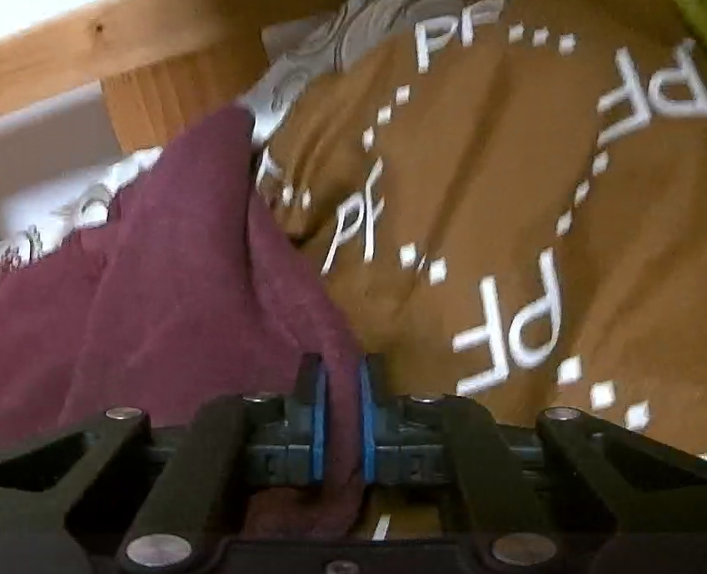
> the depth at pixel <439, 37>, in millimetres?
184 mm
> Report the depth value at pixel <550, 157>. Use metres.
0.150 m
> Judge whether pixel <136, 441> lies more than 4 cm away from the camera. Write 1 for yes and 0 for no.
1
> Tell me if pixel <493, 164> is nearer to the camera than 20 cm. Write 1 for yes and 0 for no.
1
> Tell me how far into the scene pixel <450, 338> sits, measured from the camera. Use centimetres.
14.8 cm
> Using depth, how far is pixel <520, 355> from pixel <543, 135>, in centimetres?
5.8 cm
